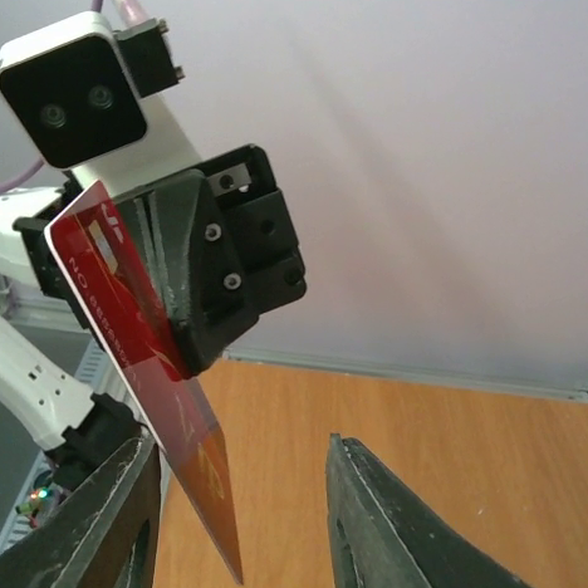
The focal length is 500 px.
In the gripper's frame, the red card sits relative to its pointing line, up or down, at 0.039 m up.
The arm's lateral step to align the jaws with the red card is 0.030 m left.
